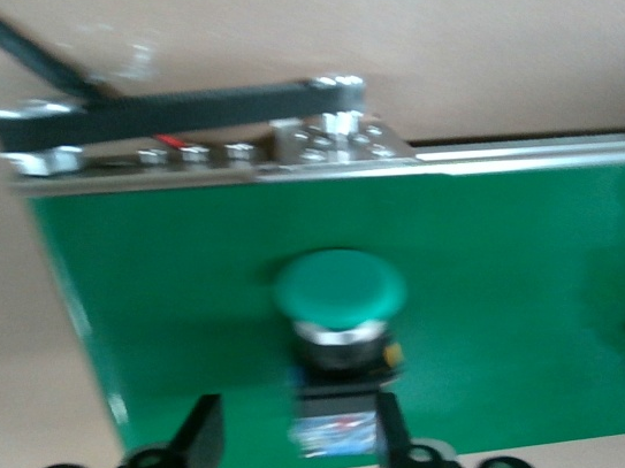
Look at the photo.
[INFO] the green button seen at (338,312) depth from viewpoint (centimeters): 15.3
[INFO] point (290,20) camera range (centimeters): 19.2
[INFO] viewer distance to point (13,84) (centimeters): 19.5
